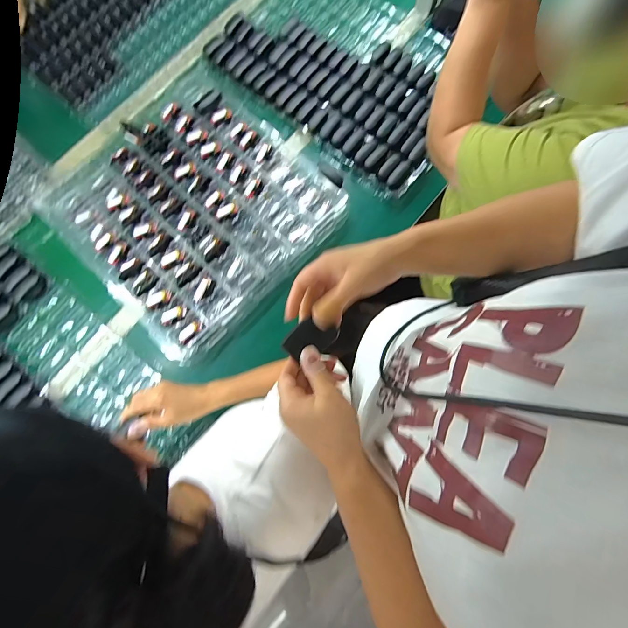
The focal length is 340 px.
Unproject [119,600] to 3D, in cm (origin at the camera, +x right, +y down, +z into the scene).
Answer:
(-11.5, 16.9, 19.8)

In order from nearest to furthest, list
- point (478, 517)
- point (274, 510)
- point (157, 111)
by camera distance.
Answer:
point (478, 517)
point (274, 510)
point (157, 111)

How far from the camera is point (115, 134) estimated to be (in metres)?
0.69

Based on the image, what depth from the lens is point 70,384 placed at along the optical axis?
2.064ft

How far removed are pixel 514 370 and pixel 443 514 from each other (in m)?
0.11

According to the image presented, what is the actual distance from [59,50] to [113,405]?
0.82 meters

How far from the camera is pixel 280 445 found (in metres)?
0.35

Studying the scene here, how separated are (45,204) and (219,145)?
1.208ft

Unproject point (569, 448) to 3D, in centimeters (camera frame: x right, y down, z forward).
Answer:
(13.8, 7.2, 18.1)

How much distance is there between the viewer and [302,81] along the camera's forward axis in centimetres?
76.3

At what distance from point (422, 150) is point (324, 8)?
467 millimetres

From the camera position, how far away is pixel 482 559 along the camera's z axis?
0.19m

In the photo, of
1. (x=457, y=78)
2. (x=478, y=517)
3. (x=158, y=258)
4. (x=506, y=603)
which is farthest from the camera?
(x=158, y=258)

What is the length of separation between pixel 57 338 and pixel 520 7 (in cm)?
98.1

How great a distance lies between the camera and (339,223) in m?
0.70

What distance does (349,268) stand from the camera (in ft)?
1.14

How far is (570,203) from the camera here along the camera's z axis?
319 mm

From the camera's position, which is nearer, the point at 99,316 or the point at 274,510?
the point at 274,510

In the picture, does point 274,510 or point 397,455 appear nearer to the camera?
point 397,455

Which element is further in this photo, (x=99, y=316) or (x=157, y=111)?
(x=157, y=111)

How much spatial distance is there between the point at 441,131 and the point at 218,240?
0.45m

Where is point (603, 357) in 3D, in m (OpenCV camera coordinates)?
(0.155, 0.023, 0.180)

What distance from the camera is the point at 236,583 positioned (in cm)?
23.6
